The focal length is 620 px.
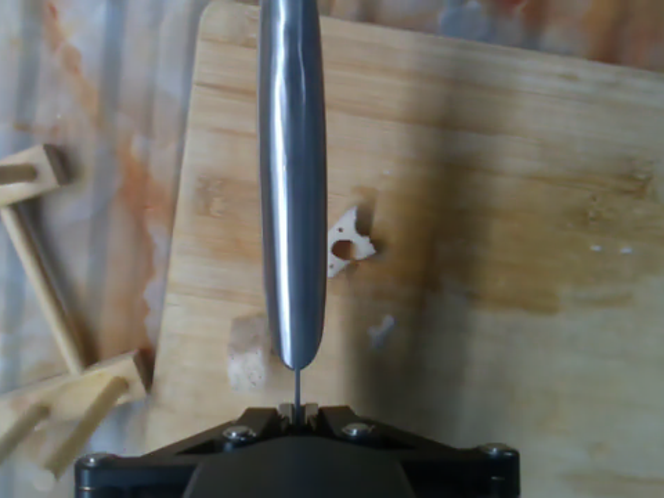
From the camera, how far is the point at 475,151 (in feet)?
0.971

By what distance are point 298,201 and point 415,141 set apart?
16.1 cm

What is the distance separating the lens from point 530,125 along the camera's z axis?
295 mm

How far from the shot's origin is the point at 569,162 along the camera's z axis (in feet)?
0.978

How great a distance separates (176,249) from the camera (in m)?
0.298

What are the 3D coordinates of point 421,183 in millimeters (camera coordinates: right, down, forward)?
(42, -31, 297)

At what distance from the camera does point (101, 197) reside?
0.310 metres

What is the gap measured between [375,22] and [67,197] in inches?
6.87

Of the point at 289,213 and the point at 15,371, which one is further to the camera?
the point at 15,371

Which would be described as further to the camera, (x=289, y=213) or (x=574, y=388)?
(x=574, y=388)

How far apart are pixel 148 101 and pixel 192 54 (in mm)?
32

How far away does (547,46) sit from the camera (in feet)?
1.000

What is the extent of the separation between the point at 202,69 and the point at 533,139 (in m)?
0.157

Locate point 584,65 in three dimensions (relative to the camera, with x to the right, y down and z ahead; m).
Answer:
(0.116, -0.084, 0.292)

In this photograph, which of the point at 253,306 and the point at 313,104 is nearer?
the point at 313,104

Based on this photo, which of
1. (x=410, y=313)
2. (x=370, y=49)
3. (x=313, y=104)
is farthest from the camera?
(x=410, y=313)

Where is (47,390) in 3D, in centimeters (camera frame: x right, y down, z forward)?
(-14.4, 7.2, 31.4)

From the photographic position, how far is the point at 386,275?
30.4 centimetres

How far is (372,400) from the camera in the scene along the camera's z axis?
316 millimetres

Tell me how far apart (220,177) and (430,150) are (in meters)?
0.100

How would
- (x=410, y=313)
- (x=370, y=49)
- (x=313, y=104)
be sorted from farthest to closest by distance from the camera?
(x=410, y=313) → (x=370, y=49) → (x=313, y=104)

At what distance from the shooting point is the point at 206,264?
30.0 centimetres

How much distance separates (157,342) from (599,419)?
0.751ft
